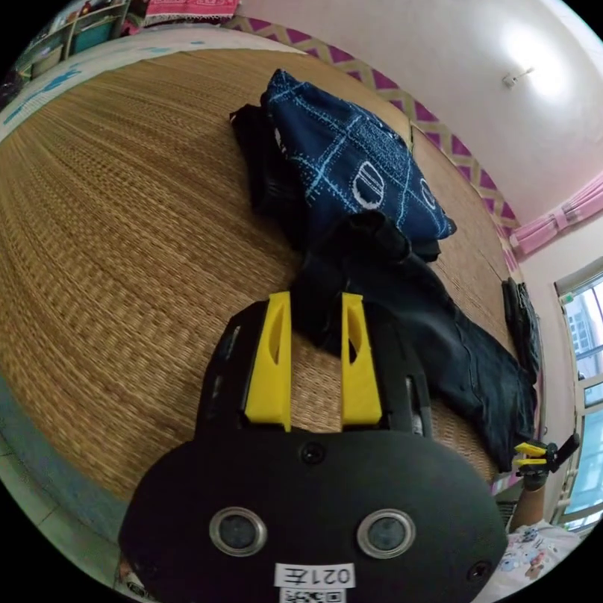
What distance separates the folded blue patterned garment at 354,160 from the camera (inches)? 9.1 in
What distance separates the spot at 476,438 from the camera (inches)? 12.0 in
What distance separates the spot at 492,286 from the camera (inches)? 23.9 in
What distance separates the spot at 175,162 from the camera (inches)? 8.6 in
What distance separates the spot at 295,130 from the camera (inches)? 7.9 in
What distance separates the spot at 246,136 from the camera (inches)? 10.2 in
